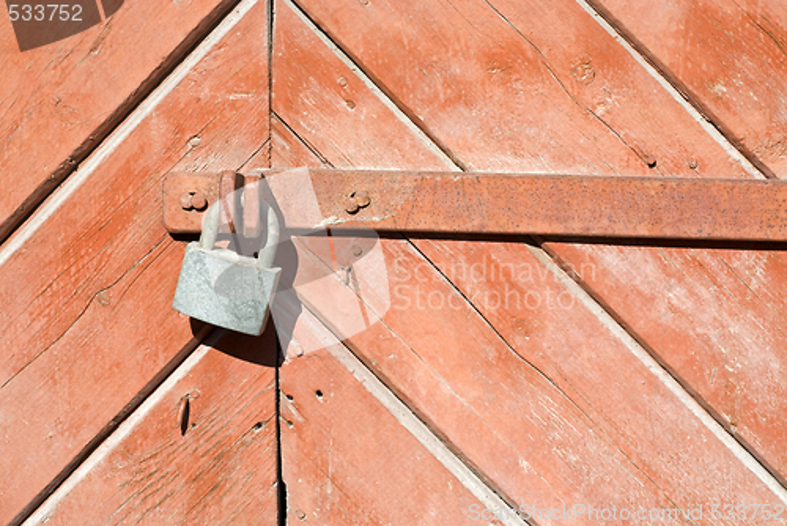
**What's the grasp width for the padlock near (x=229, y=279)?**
2.4 inches

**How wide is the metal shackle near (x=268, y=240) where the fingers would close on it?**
2.0 inches

